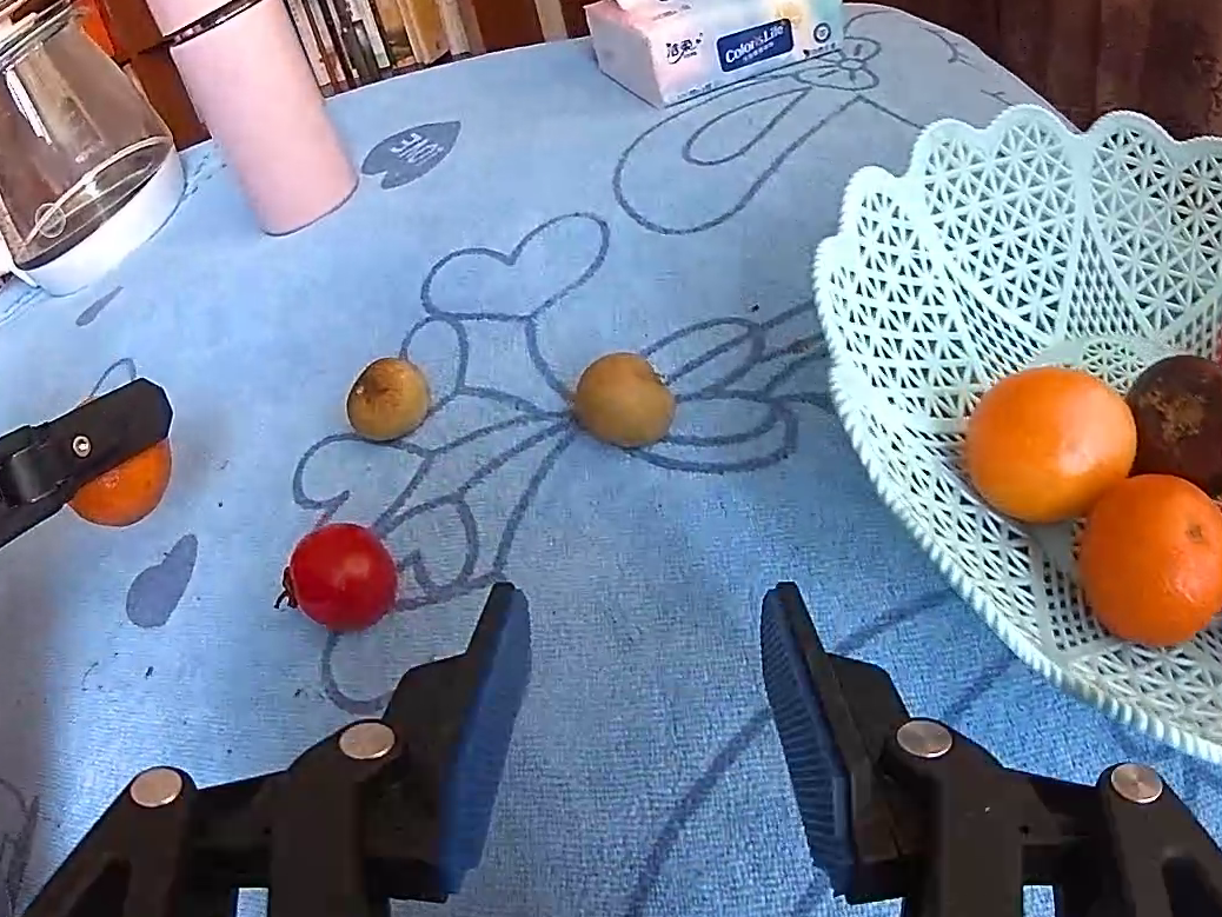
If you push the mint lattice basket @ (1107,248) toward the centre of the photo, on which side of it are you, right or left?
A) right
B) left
A
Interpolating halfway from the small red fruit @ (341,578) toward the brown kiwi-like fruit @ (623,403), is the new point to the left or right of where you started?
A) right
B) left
A
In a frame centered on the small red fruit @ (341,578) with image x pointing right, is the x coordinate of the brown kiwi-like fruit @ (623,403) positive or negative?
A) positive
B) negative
A
